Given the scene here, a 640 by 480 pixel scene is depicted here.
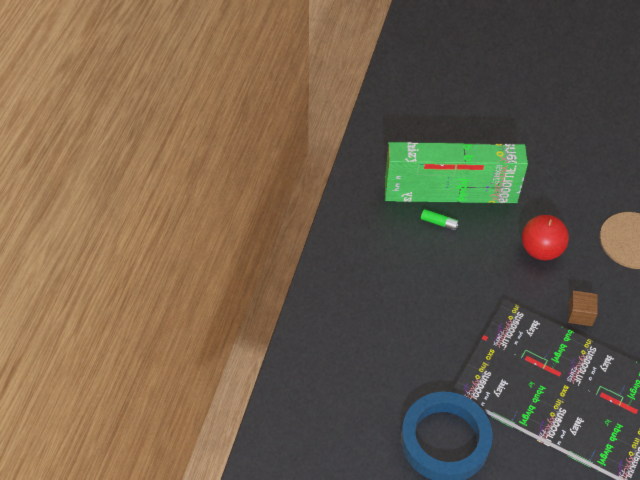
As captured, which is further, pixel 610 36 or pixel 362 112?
pixel 610 36

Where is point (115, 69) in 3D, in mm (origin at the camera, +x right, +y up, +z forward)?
(-238, 199, 1190)

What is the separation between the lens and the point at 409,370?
127.8cm

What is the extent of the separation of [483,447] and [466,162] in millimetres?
387

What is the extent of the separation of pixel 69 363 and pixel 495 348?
53.1 centimetres

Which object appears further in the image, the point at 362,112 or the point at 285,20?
the point at 285,20

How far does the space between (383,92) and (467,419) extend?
55.5cm

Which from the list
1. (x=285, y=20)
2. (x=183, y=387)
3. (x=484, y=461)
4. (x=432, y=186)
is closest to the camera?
(x=484, y=461)

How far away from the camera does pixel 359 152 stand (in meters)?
1.49

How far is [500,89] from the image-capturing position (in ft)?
5.14

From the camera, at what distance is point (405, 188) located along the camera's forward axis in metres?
1.41

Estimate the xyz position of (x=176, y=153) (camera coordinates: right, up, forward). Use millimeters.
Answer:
(-209, 126, 1488)

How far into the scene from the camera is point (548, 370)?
1.26 metres

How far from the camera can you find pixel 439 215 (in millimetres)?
1404

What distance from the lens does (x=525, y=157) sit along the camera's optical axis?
1372 millimetres

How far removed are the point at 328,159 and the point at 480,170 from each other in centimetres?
112.8

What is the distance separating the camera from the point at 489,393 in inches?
49.05
